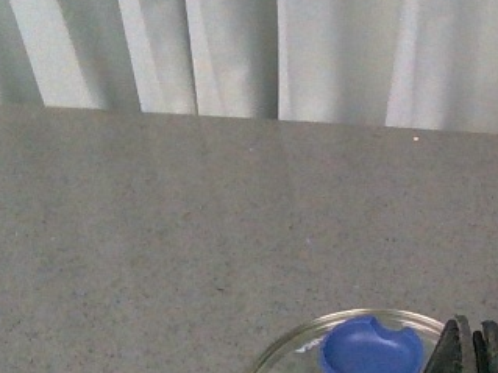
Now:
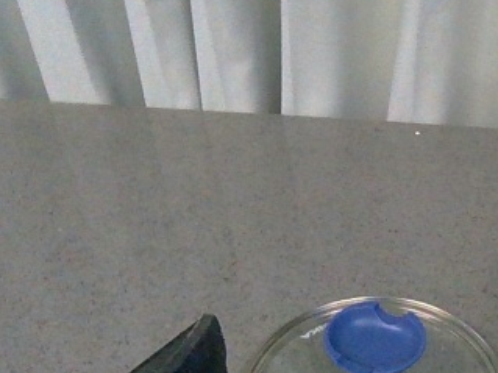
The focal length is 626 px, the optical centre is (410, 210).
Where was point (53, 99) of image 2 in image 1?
[48, 103]
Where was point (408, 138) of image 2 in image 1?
[406, 143]
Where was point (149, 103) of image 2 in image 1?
[144, 108]
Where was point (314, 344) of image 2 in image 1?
[310, 358]
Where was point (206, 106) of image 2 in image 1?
[202, 111]
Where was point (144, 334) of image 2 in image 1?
[136, 347]
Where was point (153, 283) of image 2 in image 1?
[147, 294]
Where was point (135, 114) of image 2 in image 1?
[130, 119]
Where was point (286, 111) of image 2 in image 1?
[283, 116]
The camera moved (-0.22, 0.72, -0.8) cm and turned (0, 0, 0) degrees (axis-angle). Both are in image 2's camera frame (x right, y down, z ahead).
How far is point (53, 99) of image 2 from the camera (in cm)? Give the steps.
Match in image 1: (48, 103)
Lens distortion: too large to triangulate
Depth by eye ≈ 77.5 cm
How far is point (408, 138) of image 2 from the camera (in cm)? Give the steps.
Match in image 1: (406, 143)
Lens distortion: small
Without the rotation = (406, 143) rotated by (0, 0, 0) degrees = (406, 143)
Disparity in y = 143 − 138 = 5 px, too small to triangulate
Depth by eye ≈ 72.1 cm
